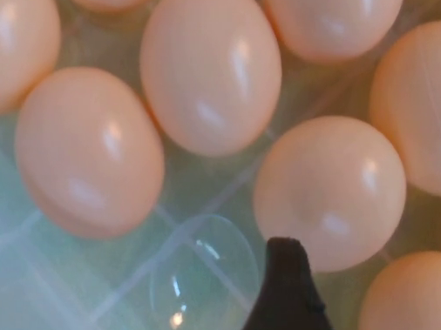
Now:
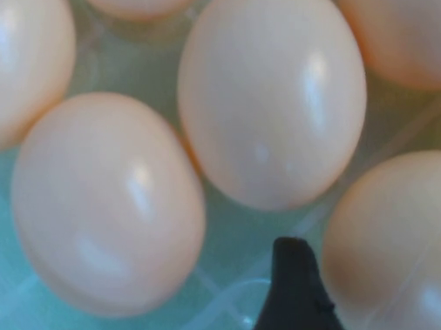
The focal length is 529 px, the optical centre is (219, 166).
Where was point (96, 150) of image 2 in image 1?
[79, 110]
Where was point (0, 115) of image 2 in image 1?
[4, 86]
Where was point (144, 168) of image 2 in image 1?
[116, 124]
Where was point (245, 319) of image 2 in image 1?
[200, 250]
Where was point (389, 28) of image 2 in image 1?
[296, 18]
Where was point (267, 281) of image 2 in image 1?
[217, 220]
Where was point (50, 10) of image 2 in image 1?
[40, 4]
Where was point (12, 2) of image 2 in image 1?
out of view
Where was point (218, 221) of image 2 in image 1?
[177, 174]
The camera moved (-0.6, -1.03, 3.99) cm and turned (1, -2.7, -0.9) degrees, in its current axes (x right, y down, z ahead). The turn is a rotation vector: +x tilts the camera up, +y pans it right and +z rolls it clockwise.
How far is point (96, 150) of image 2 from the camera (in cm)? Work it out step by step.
Match in image 1: (79, 110)
Lens distortion: small
Without the rotation = (79, 110) rotated by (-1, 2.7, 0.9) degrees = (106, 118)
Disparity in y = 118 - 150 = -32 px
Pixels from centre = 118 - 166 = -48 px
Depth = (focal length * move down - pixels from centre * move ahead) / disparity = (529 * (-1.03) - (-48) * 3.99) / (-32) = (-544.87 - (-191.52)) / (-32) = -353.35 / (-32) = 11.0 cm
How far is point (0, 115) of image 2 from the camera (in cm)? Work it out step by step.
Match in image 1: (4, 86)
Lens distortion: small
Without the rotation = (4, 86) rotated by (-1, 2.7, 0.9) degrees = (34, 94)
Disparity in x = 34 - 0 = 34 px
Pixels from centre = 34 - 219 = -185 px
Depth = (focal length * move right - pixels from centre * move ahead) / disparity = (529 * (-0.6) - (-185) * 3.99) / 34 = (-317.4 - (-738.15)) / 34 = 420.75 / 34 = 12.4 cm
